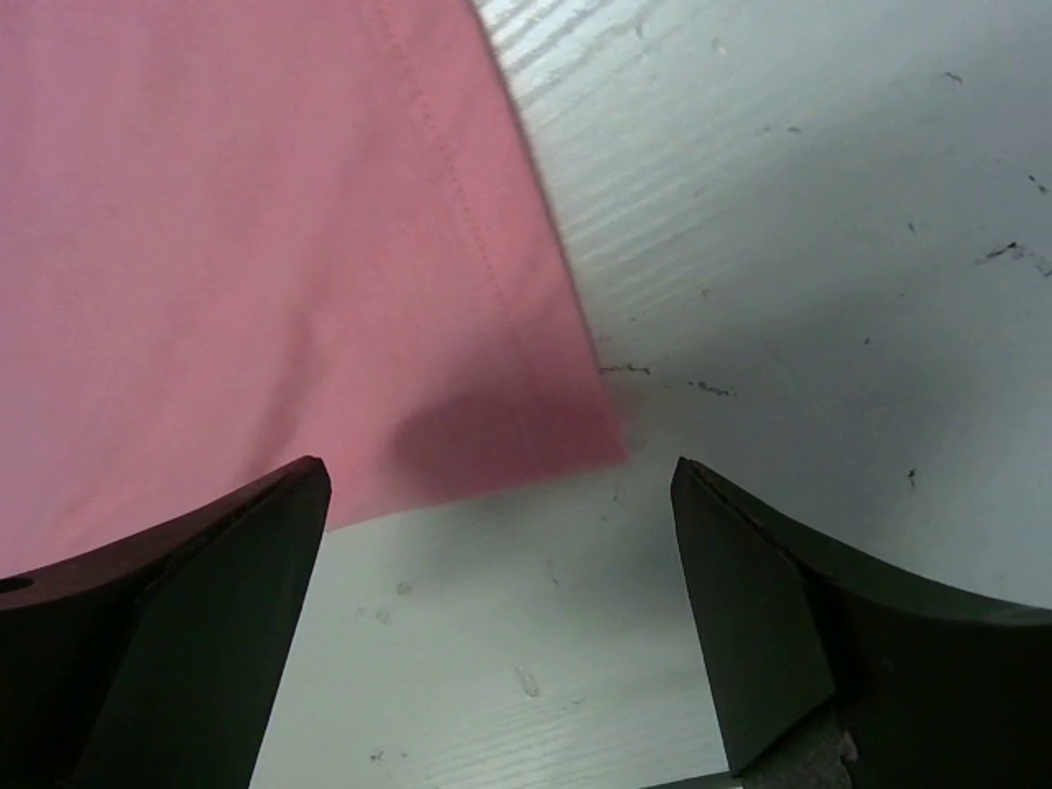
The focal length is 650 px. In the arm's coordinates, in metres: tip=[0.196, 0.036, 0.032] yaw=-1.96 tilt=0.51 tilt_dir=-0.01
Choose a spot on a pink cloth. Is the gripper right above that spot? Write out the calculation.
Pink cloth: pixel (280, 245)
Spot straight below the gripper: (521, 431)
Offset right in the picture ≈ -0.062 m
Offset up in the picture ≈ 0.047 m
Picture right, in the arm's axes = (cos(yaw), sin(yaw)) = (cos(-1.96), sin(-1.96)) = (-0.379, -0.925)
Picture up, in the arm's axes = (-sin(yaw), cos(yaw)) = (0.925, -0.379)
Move = offset right × picture right + offset up × picture up = -0.062 × (-0.379, -0.925) + 0.047 × (0.925, -0.379) = (0.067, 0.040) m
Target = tip + move = (0.196, 0.036) + (0.067, 0.040) = (0.263, 0.076) m
Distance to move = √(0.067² + 0.040²) = 0.078 m
Lined up (within 0.02 m)? 0.078 ≥ 0.02, so no
